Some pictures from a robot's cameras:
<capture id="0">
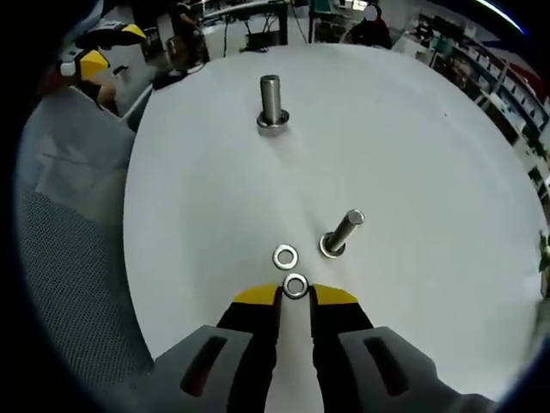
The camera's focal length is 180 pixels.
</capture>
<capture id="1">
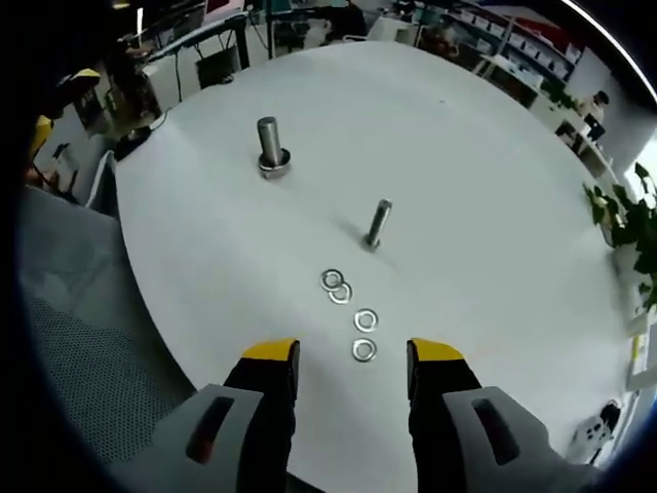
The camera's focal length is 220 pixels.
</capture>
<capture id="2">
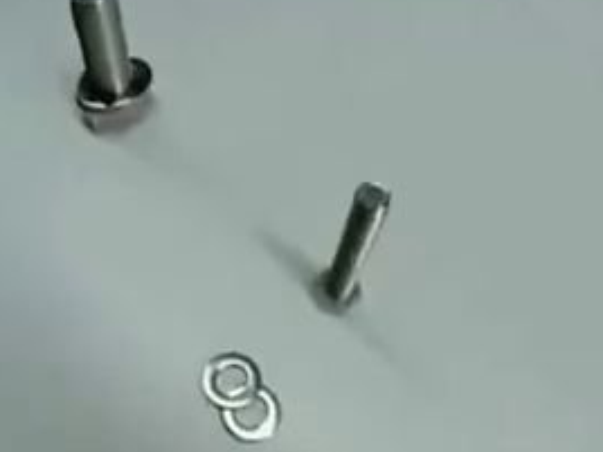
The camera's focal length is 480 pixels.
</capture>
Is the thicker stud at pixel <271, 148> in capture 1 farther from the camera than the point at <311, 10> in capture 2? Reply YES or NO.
NO
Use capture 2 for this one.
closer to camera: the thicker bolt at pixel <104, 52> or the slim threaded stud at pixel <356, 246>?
the slim threaded stud
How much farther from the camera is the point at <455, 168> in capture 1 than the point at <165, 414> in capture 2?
4.4 inches
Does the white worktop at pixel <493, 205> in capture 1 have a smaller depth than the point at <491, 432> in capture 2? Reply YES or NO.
NO
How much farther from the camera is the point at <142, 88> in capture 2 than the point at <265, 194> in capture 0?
1.6 inches
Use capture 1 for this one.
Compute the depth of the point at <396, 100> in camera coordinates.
12.7 inches
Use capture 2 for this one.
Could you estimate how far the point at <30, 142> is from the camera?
7.7 inches
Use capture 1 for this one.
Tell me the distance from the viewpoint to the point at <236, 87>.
13.2 inches
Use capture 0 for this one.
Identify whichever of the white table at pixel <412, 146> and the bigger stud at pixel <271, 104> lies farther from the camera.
the white table
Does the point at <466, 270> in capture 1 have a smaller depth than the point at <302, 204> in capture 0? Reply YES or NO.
NO
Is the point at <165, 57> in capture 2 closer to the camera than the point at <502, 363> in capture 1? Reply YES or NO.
NO
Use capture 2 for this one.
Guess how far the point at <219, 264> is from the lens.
6.7 inches
